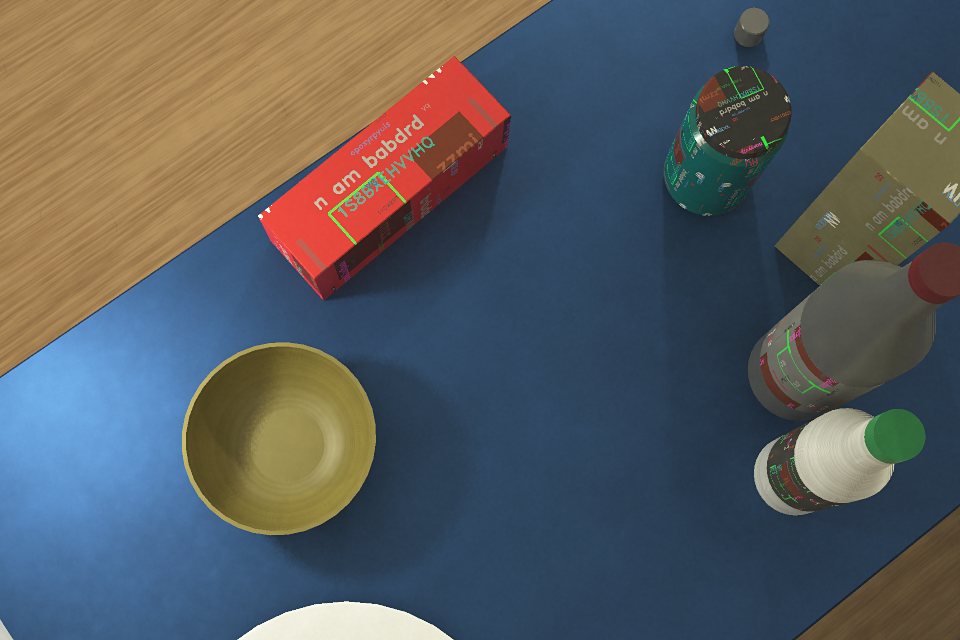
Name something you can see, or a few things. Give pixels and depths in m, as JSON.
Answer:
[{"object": "box", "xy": [387, 177], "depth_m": 0.915}]

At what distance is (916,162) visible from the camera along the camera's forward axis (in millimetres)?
768

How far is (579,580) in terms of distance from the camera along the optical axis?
91.7 centimetres

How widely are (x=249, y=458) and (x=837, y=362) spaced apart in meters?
0.434

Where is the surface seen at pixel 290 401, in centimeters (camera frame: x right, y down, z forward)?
(-14.4, 6.2, 93.8)

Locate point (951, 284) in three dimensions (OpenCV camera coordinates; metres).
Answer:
(0.252, -0.019, 0.660)

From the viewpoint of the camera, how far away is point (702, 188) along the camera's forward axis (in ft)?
3.032

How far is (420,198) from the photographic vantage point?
3.051 ft

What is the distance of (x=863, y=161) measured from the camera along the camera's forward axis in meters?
0.778

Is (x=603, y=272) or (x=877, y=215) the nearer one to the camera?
(x=877, y=215)

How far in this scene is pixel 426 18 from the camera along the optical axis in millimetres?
1701

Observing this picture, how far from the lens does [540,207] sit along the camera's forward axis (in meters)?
0.982

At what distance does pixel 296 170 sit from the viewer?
5.408 ft

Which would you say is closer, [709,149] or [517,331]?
[709,149]

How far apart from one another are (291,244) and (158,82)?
2.849 ft

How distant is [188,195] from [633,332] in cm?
86.3

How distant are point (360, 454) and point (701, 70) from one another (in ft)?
1.372

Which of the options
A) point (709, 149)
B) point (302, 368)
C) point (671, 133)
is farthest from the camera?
point (671, 133)
